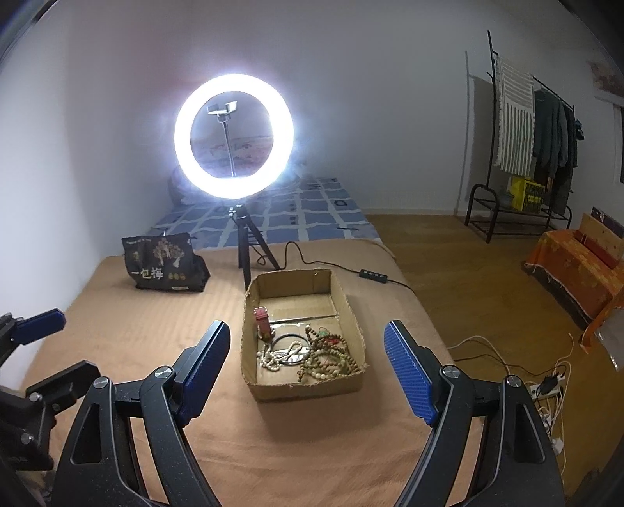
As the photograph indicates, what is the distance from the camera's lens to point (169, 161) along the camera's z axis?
113.5 centimetres

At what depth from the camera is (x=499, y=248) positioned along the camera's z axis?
131.7cm

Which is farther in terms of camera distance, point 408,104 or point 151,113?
point 408,104

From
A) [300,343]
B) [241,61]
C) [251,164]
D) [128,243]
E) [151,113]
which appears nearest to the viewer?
[300,343]

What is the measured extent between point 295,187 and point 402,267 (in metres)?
0.720

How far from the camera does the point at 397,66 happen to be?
4.025 ft

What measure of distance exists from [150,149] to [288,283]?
1.042 meters

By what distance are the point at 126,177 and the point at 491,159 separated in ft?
7.132

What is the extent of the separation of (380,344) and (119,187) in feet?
3.456

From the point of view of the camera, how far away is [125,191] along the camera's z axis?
774mm

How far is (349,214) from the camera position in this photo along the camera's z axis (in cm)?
98.6

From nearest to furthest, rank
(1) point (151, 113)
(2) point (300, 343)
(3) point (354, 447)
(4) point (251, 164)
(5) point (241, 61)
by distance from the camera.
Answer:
(3) point (354, 447) → (2) point (300, 343) → (4) point (251, 164) → (1) point (151, 113) → (5) point (241, 61)

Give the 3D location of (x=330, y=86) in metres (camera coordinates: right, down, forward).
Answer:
(0.159, -1.175, 1.325)

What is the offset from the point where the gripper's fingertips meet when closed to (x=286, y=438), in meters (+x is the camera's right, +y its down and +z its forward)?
(-0.028, 0.203, 0.127)

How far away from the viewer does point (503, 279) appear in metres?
1.032

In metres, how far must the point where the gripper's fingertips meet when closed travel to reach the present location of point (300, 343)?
0.291

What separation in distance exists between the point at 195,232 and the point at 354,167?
1.249 m

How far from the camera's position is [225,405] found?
295 mm

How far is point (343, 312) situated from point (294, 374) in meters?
0.144

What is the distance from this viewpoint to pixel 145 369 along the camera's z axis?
33.3 centimetres

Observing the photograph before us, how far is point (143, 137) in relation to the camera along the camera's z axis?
2.751ft

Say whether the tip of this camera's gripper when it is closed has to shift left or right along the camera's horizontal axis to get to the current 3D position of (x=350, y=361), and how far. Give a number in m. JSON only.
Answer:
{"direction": "right", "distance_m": 0.067}

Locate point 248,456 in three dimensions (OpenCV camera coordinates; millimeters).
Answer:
(-77, 258, 229)

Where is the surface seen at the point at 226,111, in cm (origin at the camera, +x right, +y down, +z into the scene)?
(-14.8, -27.0, 36.2)

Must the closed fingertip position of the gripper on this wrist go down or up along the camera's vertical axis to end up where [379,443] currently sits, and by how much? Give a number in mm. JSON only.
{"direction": "down", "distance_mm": 208}

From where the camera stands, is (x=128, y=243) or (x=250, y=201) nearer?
(x=128, y=243)

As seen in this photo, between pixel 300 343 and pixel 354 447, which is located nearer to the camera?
pixel 354 447
